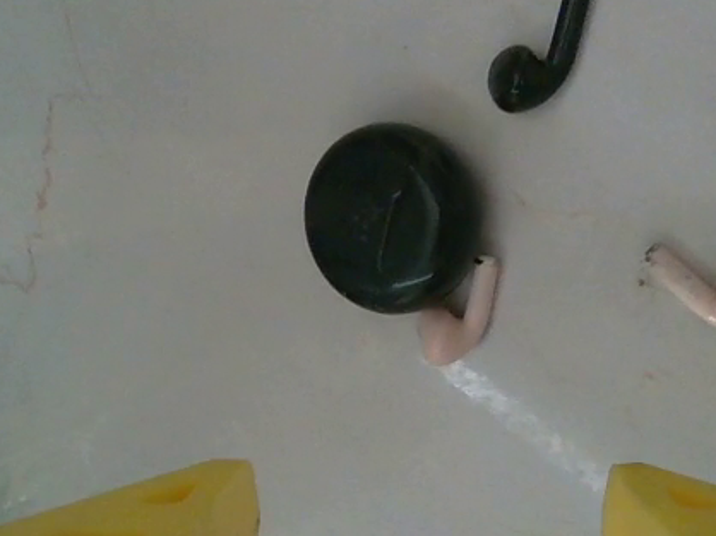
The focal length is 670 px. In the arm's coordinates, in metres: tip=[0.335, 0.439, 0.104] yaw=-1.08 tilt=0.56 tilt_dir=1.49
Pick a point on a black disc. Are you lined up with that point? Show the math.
Black disc: at (387, 214)
Where the gripper would land: (588, 338)
Offset right in the image ~ -0.045 m
Offset up in the image ~ 0.031 m
Image right, in the arm's axes = (cos(yaw), sin(yaw)) = (cos(-1.08), sin(-1.08)) = (0.471, -0.882)
Image up, in the arm's axes = (-sin(yaw), cos(yaw)) = (0.882, 0.471)
Move = offset right * image right + offset up * image up = -0.045 * (0.471, -0.882) + 0.031 * (0.882, 0.471) = (0.006, 0.054) m
Goal = tip + move = (0.335, 0.439) + (0.006, 0.054) = (0.341, 0.493) m
Distance to move = sqrt(0.006**2 + 0.054**2) = 0.054 m
Lined up (within 0.02 m)? 0.054 >= 0.02, so no
